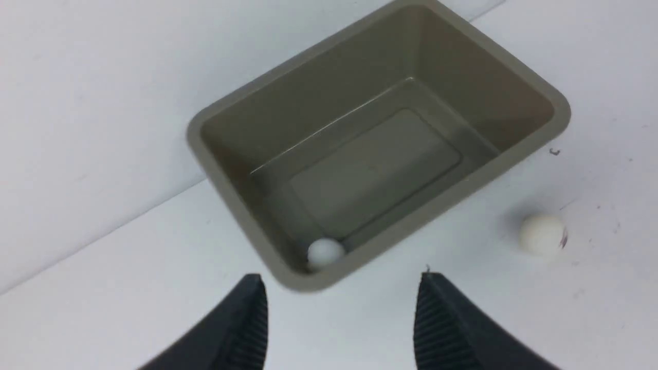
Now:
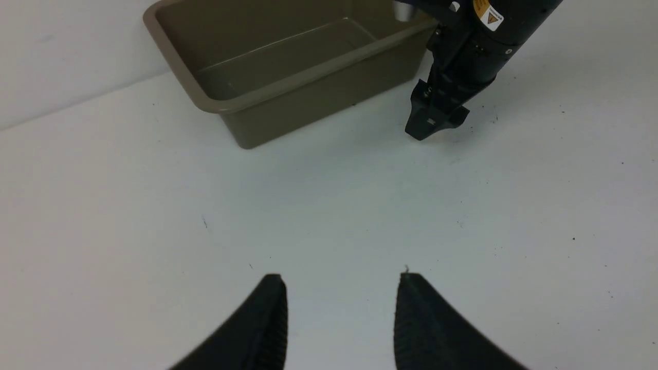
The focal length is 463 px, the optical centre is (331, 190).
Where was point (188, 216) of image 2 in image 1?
out of view
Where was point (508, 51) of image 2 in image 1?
moved
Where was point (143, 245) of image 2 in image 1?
out of view
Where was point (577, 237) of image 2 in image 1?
out of view
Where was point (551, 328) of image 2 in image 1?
out of view
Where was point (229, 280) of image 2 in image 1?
out of view
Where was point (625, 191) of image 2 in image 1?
out of view
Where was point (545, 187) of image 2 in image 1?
out of view
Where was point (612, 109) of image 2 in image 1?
out of view
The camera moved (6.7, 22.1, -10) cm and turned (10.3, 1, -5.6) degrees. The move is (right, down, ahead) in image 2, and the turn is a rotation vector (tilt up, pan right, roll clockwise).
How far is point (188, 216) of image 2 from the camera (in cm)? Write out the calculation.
Match in image 1: out of view, so can't triangulate
Depth ≈ 45.5 cm
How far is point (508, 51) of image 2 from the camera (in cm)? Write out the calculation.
Match in image 1: it moved, so can't triangulate
Depth ≈ 36.0 cm
